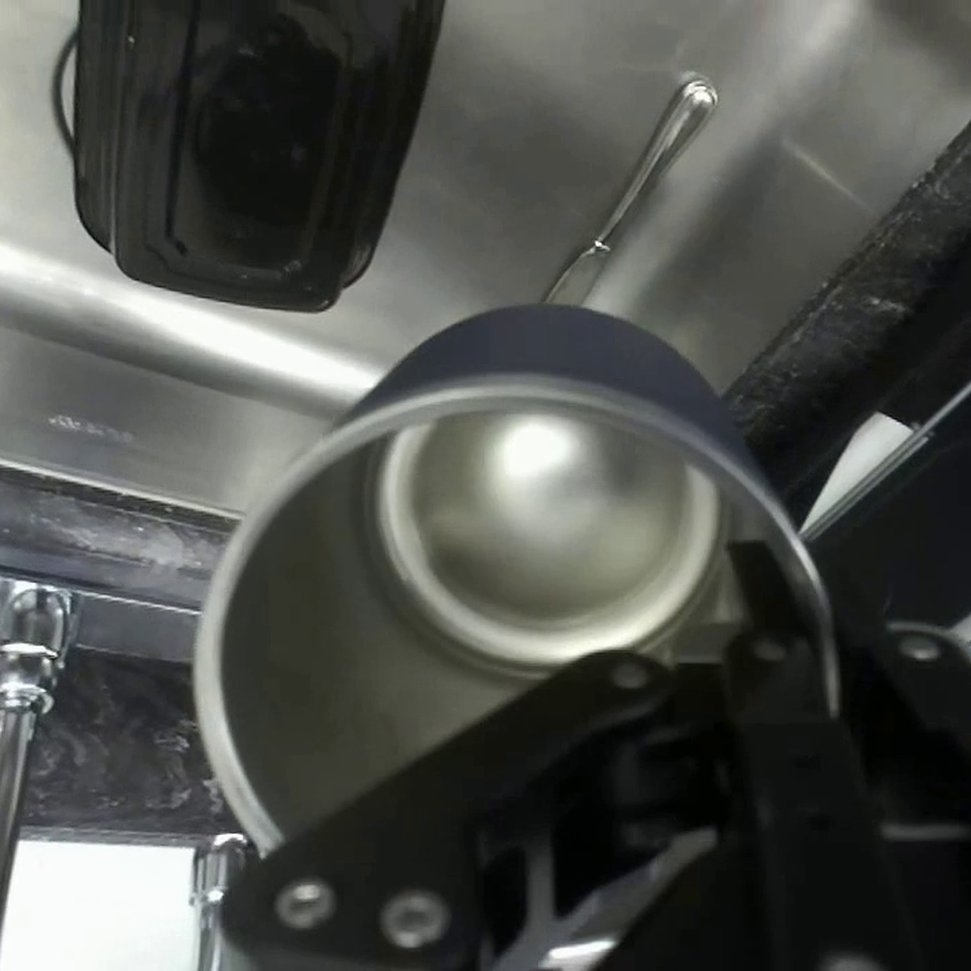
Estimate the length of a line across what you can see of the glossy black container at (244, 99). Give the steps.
Physical size ≈ 15.7 cm
Edges: (76, 155), (405, 155)
Apparent size = 405 - 76 = 329 px
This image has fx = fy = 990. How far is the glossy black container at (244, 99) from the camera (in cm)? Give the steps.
Distance from the camera = focal length * physical size / apparent size = 990 * 15.7 / 329 = 47.2 cm
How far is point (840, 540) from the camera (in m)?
0.492
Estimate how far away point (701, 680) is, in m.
0.130
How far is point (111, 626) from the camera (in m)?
0.538
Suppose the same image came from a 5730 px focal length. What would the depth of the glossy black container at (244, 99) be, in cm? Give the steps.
Distance from the camera = focal length * physical size / apparent size = 5730 * 15.7 / 329 = 273.4 cm
